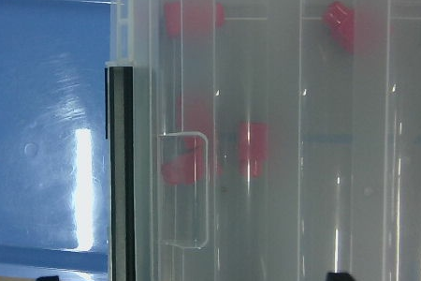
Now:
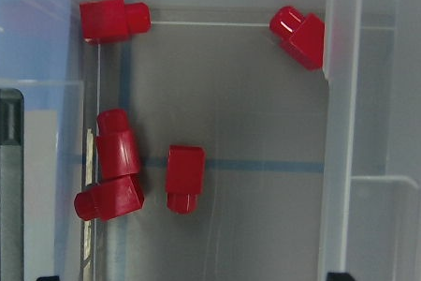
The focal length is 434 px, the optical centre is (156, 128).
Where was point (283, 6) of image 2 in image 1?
[333, 1]
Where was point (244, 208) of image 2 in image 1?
[301, 174]
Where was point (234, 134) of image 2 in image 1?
[291, 111]
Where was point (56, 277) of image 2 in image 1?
on the gripper
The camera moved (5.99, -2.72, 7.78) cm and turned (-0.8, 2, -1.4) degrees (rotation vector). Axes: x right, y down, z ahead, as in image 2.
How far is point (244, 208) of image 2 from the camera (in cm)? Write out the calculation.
Match in image 1: (301, 174)
Lens distortion: small
With the camera's turn undone = (301, 174) rotated by (0.8, -2, 1.4) degrees = (283, 171)
Parallax in x = 283 − 244 = 39 px
Pixels from centre = 283 − 156 = 127 px
Depth = (focal length × move right − pixels from centre × move ahead) / parallax = (434 × 5.99 − 127 × 7.78) / 39 = (2599.66 − 988.06) / 39 = 1611.6 / 39 = 41.3 cm
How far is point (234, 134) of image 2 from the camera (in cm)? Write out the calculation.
Match in image 1: (291, 111)
Lens distortion: small
With the camera's turn undone = (291, 111) rotated by (0.8, -2, 1.4) degrees = (275, 108)
Parallax in x = 275 − 234 = 41 px
Pixels from centre = 275 − 156 = 119 px
Depth = (focal length × move right − pixels from centre × move ahead) / parallax = (434 × 5.99 − 119 × 7.78) / 41 = (2599.66 − 925.82) / 41 = 1673.84 / 41 = 40.8 cm
